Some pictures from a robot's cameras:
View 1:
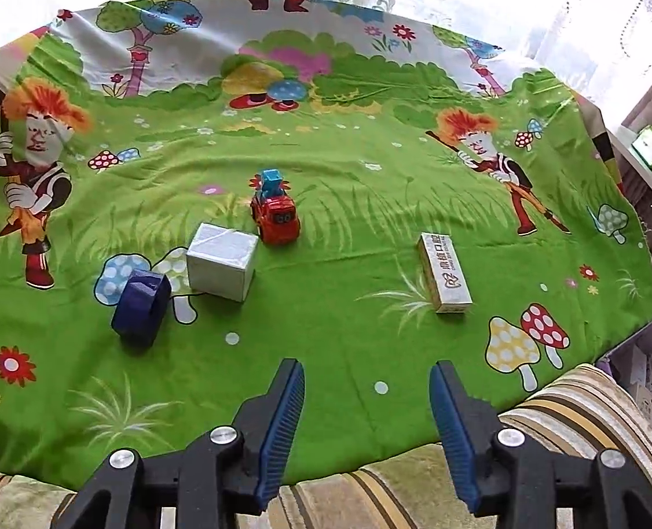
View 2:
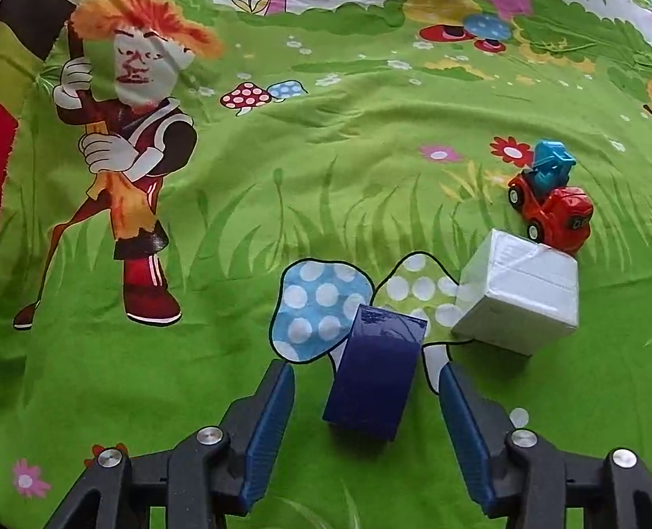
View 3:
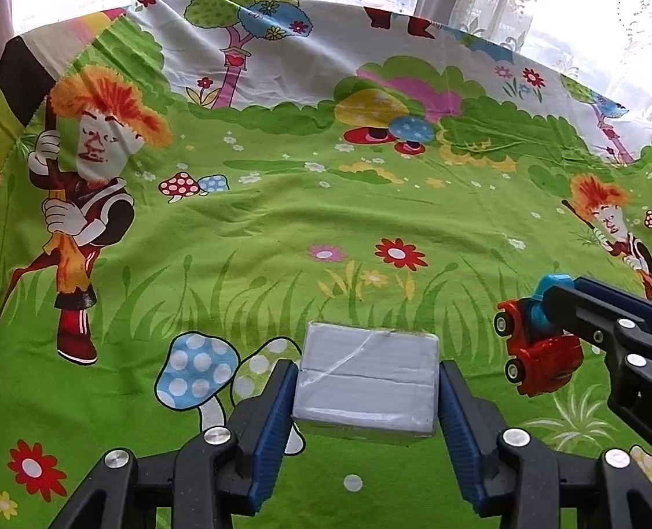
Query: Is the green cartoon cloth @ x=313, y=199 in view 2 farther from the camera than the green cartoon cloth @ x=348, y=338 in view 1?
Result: No
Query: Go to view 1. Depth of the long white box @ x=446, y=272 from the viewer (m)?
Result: 0.30m
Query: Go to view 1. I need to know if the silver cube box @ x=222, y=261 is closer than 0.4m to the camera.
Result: Yes
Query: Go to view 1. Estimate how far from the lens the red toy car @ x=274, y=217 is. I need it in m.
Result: 0.29m
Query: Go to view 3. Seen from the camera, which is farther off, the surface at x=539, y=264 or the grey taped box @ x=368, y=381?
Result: The surface at x=539, y=264
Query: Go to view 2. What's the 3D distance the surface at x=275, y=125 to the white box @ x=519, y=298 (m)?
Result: 0.18m
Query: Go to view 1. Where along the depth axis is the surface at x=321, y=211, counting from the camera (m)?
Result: 0.34m
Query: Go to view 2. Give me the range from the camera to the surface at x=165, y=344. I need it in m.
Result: 0.14m
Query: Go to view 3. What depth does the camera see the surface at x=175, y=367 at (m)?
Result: 0.18m
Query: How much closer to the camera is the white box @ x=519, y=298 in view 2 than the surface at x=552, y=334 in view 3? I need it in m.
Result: 0.03m
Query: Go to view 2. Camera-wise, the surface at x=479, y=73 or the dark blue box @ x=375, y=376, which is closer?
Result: The dark blue box @ x=375, y=376
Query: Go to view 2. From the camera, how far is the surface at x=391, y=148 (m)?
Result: 0.21m
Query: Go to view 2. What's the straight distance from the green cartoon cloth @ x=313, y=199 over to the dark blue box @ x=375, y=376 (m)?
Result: 0.10m
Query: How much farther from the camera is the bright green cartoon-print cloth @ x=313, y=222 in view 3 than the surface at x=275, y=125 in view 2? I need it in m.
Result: 0.06m
